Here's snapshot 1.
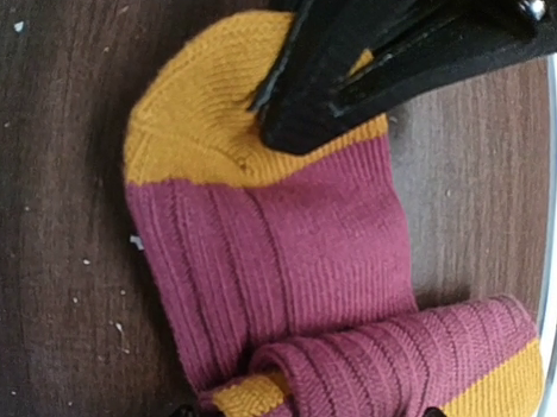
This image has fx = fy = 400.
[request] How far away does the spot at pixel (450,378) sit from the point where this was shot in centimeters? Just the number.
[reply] 10
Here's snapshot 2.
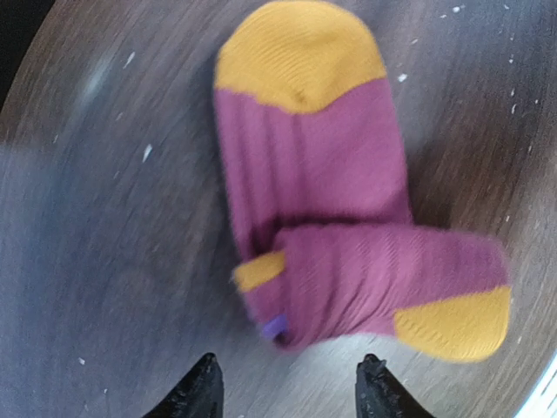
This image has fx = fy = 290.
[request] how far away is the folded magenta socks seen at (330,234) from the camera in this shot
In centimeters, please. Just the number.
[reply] 9
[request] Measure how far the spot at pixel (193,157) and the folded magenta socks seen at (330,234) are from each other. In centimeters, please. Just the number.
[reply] 6
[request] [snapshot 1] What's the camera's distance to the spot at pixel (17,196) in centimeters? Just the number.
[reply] 9
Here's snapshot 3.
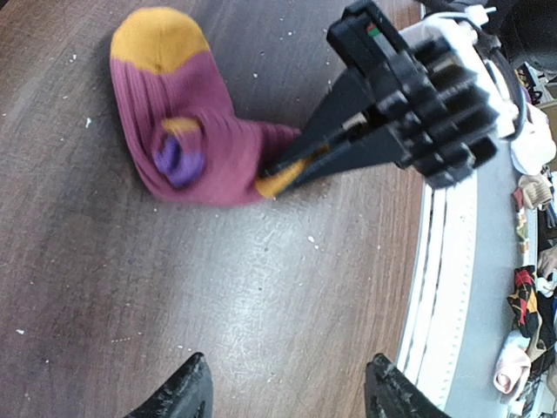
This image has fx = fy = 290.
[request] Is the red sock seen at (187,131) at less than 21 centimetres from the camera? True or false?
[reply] true
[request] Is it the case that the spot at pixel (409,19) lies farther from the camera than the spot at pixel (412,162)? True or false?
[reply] true
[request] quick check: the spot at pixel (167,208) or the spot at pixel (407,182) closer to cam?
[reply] spot at pixel (167,208)
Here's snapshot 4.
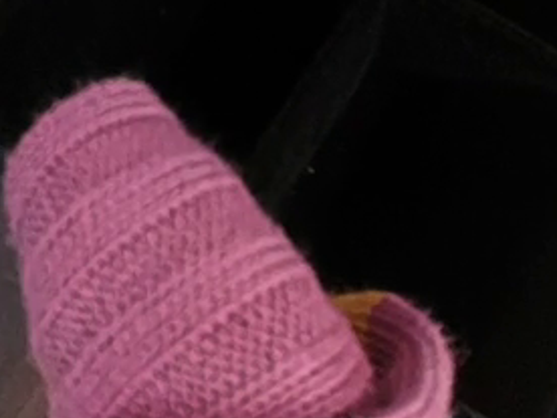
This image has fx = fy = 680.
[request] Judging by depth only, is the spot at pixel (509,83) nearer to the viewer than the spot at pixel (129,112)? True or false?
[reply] false
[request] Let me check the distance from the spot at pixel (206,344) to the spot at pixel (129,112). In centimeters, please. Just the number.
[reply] 3
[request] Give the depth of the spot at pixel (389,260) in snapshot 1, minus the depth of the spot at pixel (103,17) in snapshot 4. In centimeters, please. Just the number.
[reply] -8
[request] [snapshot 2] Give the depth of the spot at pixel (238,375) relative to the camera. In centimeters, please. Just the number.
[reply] 13
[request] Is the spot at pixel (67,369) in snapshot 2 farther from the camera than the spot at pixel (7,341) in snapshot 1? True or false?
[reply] true
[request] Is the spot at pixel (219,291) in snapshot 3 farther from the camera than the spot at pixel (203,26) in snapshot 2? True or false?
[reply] true
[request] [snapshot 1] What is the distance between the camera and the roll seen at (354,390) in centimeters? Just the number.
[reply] 8
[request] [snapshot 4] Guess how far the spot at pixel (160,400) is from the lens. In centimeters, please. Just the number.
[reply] 6
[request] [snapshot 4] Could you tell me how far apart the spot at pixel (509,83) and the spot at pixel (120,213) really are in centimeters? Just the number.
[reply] 13
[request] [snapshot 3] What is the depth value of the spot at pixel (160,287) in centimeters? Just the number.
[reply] 15
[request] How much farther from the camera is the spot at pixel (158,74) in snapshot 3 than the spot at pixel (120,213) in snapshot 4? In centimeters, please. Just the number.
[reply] 7
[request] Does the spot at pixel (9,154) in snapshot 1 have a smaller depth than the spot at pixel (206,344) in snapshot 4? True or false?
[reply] false
